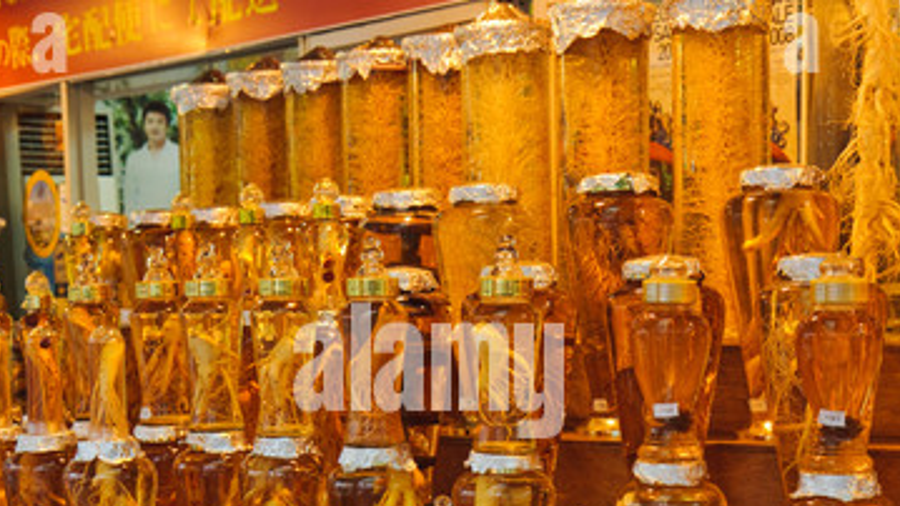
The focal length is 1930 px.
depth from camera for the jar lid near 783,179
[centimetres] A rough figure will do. About 288 cm
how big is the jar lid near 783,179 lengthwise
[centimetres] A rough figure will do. About 12 cm
